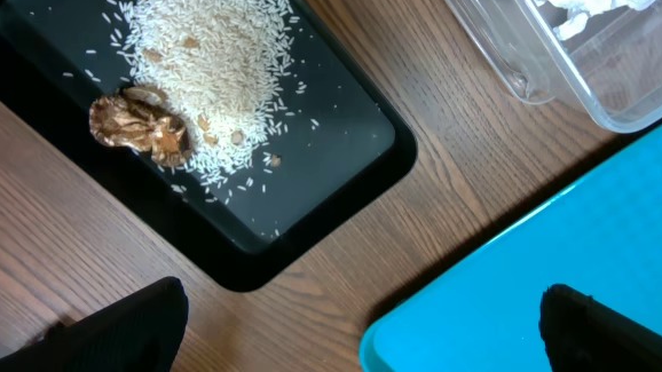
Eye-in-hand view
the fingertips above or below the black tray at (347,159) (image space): below
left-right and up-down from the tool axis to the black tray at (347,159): 1.5 cm left; 5.2 cm down
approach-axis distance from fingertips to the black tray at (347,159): 19.7 cm
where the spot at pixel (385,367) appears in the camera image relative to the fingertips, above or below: below
